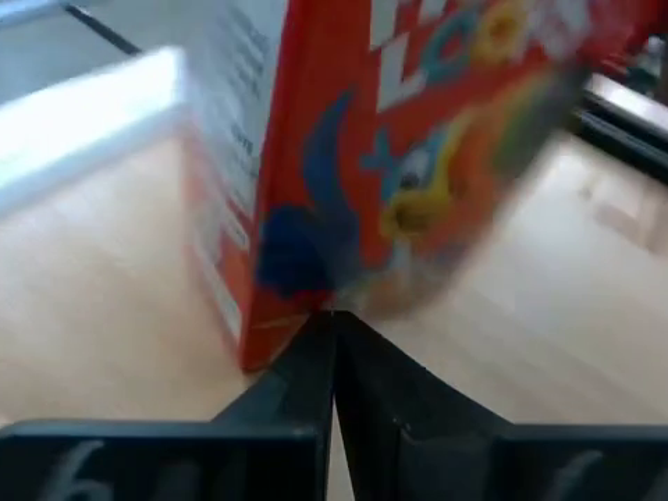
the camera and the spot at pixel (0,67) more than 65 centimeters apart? Yes.
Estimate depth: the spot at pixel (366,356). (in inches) Depth: 3.1 inches.
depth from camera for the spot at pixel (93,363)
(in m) The depth is 0.112 meters.
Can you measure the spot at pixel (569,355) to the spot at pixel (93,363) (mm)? approx 144 millimeters
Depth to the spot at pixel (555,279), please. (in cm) Maybe 17.3 centimeters.
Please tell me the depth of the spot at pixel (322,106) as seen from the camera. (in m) It's about 0.073 meters away.
